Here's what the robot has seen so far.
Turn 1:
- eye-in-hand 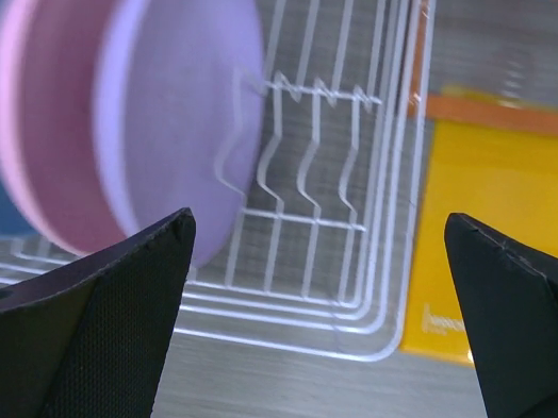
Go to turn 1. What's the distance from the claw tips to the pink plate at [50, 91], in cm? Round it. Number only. 15
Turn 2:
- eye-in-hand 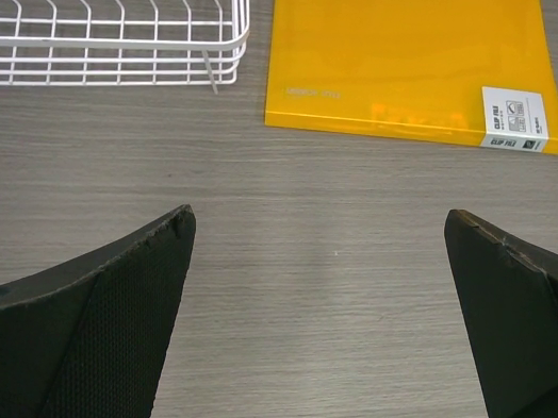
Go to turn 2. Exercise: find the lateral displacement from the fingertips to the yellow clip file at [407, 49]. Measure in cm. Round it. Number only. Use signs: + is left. -8
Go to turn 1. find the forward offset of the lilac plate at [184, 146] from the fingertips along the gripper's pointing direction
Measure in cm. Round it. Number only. 10
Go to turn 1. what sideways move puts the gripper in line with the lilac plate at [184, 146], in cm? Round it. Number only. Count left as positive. +9
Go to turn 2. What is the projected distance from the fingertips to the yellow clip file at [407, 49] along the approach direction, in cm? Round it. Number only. 29
